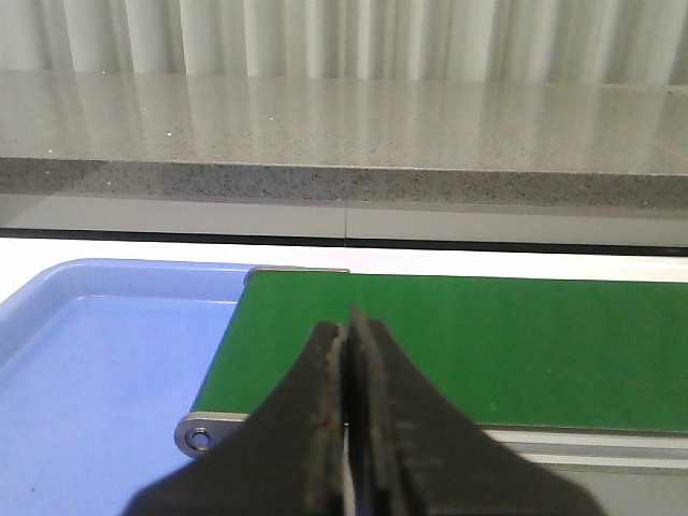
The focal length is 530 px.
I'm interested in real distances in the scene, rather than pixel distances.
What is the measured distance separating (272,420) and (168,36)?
1115 millimetres

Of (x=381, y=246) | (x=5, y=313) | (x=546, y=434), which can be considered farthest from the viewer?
(x=381, y=246)

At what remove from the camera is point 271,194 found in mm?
579

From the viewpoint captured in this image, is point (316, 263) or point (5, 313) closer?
point (5, 313)

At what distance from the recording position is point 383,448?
7.2cm

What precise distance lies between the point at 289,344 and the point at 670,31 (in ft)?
3.292

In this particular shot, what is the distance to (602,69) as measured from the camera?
101.7cm

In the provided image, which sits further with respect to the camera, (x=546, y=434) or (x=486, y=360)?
(x=486, y=360)

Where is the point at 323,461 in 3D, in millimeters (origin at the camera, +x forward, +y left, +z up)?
(64, 3, -27)

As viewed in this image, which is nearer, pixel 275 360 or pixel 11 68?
pixel 275 360

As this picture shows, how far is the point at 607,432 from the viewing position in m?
0.263

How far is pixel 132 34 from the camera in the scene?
102.2cm

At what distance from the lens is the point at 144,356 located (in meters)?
0.414

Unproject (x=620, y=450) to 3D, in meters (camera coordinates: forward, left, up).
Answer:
(0.264, -0.137, -0.108)

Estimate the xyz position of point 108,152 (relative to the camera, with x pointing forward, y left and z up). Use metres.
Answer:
(0.595, 0.265, 0.092)

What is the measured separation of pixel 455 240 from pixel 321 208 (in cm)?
15.7

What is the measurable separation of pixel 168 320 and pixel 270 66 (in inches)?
28.88

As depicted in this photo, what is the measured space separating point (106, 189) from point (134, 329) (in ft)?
0.690

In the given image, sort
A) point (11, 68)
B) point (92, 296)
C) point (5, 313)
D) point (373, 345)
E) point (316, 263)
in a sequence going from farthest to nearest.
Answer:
point (11, 68)
point (316, 263)
point (92, 296)
point (5, 313)
point (373, 345)

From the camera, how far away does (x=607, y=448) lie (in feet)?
0.866

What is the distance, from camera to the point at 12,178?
1.930ft

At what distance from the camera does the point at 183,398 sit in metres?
0.372

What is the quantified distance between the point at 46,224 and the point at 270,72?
0.584m
